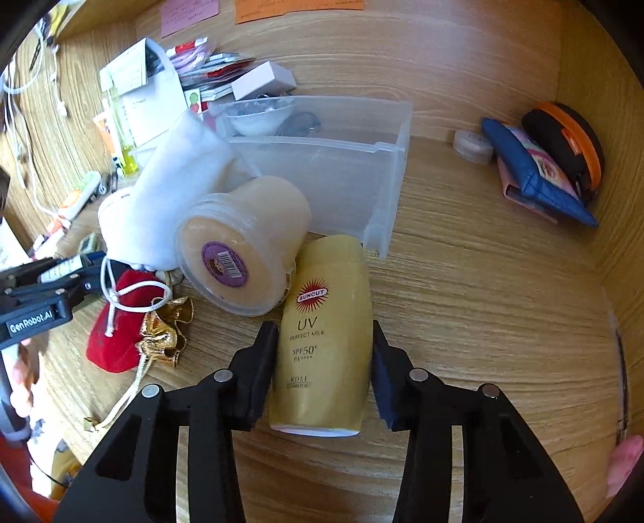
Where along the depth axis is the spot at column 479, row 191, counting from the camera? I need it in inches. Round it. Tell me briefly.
Looking through the camera, the spot at column 479, row 191 is about 9 inches away.

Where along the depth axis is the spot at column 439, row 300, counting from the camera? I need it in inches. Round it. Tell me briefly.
Looking through the camera, the spot at column 439, row 300 is about 5 inches away.

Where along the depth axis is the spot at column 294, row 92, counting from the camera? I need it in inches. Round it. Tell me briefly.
Looking through the camera, the spot at column 294, row 92 is about 13 inches away.

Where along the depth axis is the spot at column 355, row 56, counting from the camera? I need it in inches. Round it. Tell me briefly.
Looking through the camera, the spot at column 355, row 56 is about 10 inches away.

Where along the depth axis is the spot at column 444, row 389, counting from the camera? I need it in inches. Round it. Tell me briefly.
Looking through the camera, the spot at column 444, row 389 is about 3 inches away.

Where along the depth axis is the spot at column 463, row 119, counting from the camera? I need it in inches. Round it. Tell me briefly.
Looking through the camera, the spot at column 463, row 119 is about 11 inches away.

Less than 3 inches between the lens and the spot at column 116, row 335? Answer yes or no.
no

